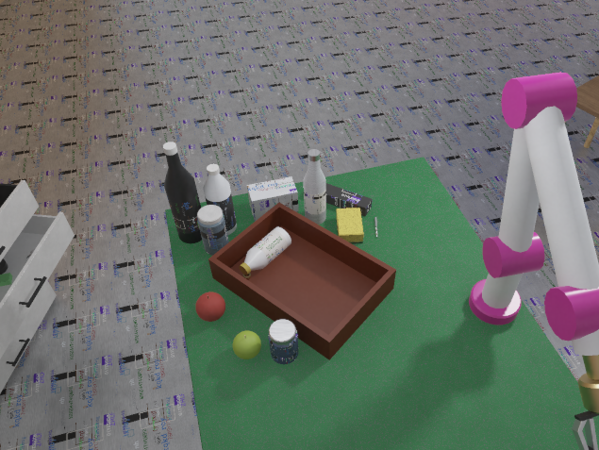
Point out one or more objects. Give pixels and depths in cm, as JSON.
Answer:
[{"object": "jar", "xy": [283, 341], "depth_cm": 115.0}, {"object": "bottle", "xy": [314, 190], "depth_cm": 142.5}, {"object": "sponge", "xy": [350, 225], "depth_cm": 146.1}]

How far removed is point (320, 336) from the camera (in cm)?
117.9

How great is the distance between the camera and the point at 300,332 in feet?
4.058

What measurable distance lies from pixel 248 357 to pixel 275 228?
14.50 inches

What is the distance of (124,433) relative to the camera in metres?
1.849

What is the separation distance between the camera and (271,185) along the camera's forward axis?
1.522 meters

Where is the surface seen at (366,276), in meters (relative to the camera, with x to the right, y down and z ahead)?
(0.171, 0.133, 1.379)

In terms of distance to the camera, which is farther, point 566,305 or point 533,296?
point 533,296

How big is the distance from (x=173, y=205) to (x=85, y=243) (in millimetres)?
1259

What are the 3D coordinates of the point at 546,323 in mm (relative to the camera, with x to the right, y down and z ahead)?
(969, 385, 2079)

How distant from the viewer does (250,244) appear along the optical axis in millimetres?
1440

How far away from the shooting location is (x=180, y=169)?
133.8 centimetres

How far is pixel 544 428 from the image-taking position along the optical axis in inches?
42.79

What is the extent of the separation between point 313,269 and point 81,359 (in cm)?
113.8

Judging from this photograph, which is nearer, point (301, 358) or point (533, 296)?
point (301, 358)

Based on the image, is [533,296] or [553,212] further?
[533,296]

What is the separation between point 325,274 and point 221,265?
266 millimetres

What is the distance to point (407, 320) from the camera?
128.6 centimetres
